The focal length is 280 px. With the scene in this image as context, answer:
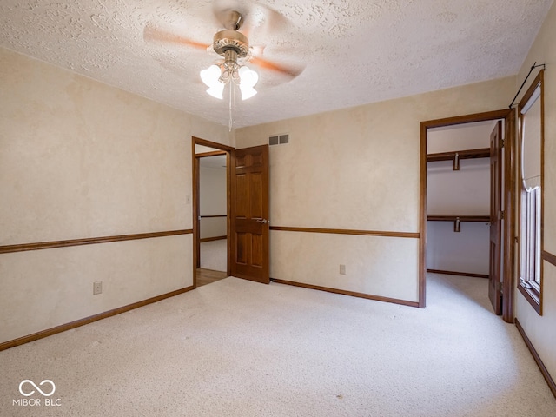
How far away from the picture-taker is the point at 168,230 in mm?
3621

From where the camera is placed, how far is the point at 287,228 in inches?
166

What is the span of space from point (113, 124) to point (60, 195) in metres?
0.92

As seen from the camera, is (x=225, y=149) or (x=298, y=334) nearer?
(x=298, y=334)

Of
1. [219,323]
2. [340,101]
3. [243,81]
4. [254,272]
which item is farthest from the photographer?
[254,272]

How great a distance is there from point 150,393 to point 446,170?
520 cm

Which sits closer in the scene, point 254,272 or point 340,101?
point 340,101

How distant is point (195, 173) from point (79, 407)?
2.93m

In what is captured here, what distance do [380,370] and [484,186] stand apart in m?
4.05

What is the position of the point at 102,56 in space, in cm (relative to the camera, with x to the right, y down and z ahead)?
(-152, -131, 240)

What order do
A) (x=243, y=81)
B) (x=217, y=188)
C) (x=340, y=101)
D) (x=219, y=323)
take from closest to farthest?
1. (x=243, y=81)
2. (x=219, y=323)
3. (x=340, y=101)
4. (x=217, y=188)

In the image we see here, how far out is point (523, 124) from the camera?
2.58m

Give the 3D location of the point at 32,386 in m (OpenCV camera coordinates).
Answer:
(-1.61, 1.17, 1.83)

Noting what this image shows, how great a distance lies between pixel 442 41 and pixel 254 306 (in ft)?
10.2

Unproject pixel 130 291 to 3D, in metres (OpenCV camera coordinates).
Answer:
(-1.68, 0.95, 3.19)

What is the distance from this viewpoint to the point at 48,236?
8.34 feet

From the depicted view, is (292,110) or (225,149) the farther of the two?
(225,149)

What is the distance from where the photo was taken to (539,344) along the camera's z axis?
2025 mm

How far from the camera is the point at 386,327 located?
2.71m

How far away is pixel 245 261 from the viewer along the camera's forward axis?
4.47 meters

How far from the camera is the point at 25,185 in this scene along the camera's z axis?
240 centimetres

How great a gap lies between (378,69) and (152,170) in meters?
2.75

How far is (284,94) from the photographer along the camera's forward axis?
3.24 meters
